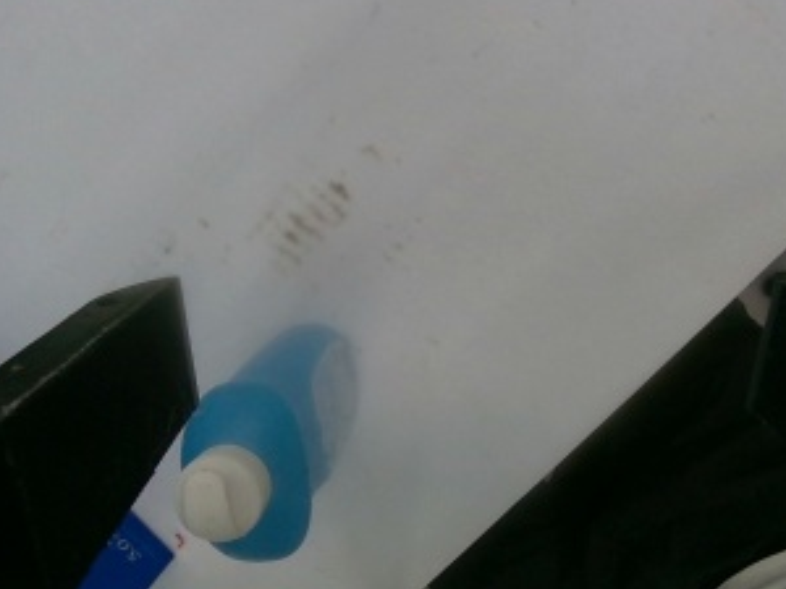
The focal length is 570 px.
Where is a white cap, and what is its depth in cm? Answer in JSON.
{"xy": [226, 480], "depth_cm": 20.1}
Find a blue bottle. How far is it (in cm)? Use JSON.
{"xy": [268, 425], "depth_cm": 23.0}
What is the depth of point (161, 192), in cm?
38.5
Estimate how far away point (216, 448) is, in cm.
21.0
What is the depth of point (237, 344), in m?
0.39
